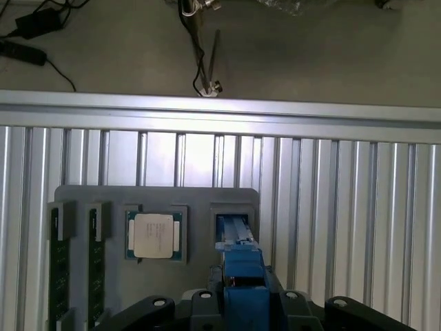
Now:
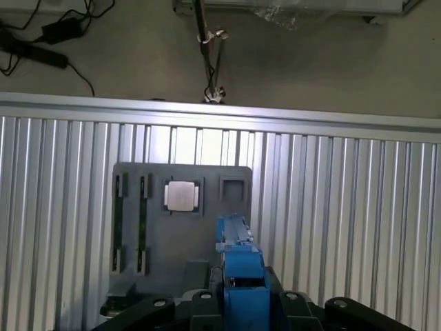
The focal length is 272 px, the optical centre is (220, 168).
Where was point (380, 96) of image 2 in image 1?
[396, 90]
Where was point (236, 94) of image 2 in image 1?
[234, 91]
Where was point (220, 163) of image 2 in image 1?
[213, 183]
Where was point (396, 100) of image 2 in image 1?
[413, 94]
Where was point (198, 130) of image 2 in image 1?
[178, 136]
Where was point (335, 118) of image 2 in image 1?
[380, 115]
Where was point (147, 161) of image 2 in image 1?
[105, 183]
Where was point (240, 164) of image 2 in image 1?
[241, 184]
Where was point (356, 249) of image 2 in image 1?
[415, 307]
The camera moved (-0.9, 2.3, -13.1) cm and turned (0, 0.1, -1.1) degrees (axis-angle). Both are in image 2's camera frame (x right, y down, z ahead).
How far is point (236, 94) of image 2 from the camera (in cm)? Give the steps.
Same point in image 1: (234, 91)
Lens distortion: small
With the camera's turn undone = (234, 91) rotated by (0, -0.1, 1.1) degrees = (235, 91)
Shift in y = 91 - 94 = -3 px, too small to triangulate
Depth ≈ 125.0 cm
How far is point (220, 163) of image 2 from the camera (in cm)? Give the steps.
Same point in image 1: (213, 183)
Lens distortion: small
With the camera's turn undone = (213, 183) rotated by (0, -0.1, 1.1) degrees = (212, 183)
Shift in y = 183 - 163 = 20 px
Pixels from centre = 183 - 168 = 15 px
Depth = (focal length × move down - pixels from centre × move ahead) / shift = (272 × 2.3 - 15 × (-13.1)) / 20 = (625.6 - (-196.5)) / 20 = 822.1 / 20 = 41.1 cm
